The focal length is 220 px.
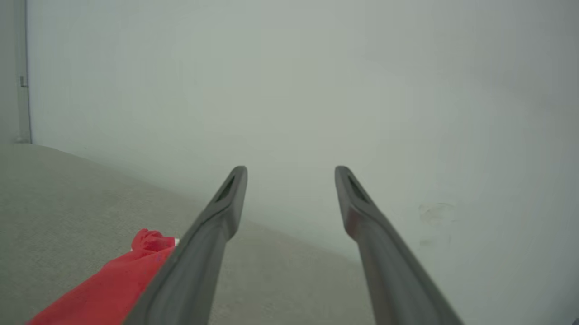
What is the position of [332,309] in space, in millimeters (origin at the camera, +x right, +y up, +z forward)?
(66, -224, 321)

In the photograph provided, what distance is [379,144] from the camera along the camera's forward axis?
22.39 inches

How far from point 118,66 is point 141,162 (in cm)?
30.4

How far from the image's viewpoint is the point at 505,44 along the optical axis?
18.52 inches

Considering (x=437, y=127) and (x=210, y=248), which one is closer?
(x=210, y=248)

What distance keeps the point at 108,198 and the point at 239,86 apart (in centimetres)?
39.5

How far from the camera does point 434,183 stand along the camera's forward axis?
0.56 meters

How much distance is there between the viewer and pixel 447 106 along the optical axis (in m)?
0.52

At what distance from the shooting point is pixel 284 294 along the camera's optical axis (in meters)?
0.32

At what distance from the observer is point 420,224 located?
59.3 cm

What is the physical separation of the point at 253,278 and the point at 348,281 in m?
0.18

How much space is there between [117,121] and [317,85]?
638 millimetres

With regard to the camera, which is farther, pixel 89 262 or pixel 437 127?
pixel 437 127

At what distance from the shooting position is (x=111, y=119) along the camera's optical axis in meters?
0.69

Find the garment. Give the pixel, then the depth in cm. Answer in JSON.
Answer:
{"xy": [113, 284], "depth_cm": 20.5}

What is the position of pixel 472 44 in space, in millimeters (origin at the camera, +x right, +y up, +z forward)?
(425, 265, 485)

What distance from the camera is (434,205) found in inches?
22.69

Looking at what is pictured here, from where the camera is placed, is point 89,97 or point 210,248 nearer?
point 210,248
